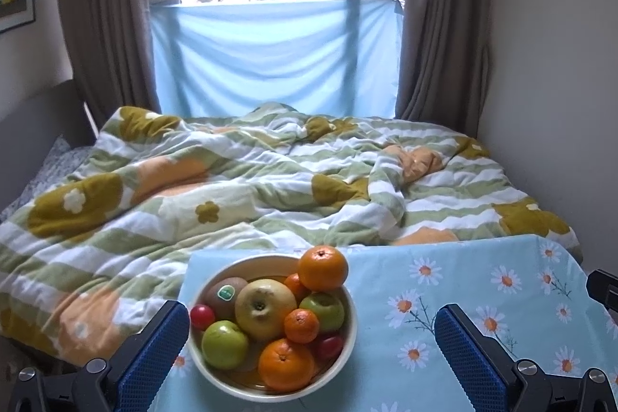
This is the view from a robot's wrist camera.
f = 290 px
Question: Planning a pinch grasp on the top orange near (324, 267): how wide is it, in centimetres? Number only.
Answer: 5.5

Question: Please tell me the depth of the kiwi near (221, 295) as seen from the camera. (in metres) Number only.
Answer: 0.327

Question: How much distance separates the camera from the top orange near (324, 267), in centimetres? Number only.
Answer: 31.8

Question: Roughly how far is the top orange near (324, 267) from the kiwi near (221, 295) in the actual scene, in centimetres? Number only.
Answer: 12.7

